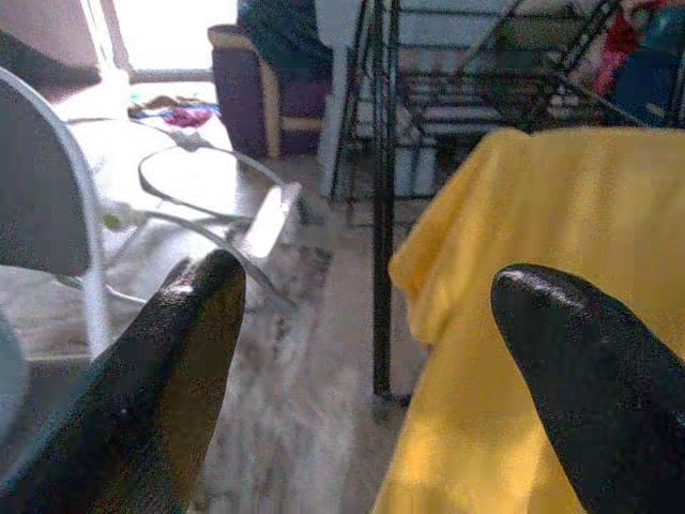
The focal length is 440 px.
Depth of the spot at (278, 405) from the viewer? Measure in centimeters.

That's 91.9 centimeters.

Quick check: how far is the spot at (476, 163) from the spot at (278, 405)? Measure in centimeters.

Roughly 73.8 centimeters in a straight line.

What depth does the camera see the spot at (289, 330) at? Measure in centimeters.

Its depth is about 107.4 centimeters.

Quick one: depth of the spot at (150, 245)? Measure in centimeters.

Roughly 128.2 centimeters from the viewpoint.

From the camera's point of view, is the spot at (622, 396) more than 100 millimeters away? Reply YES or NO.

NO.

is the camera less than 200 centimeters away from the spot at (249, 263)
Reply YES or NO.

YES.

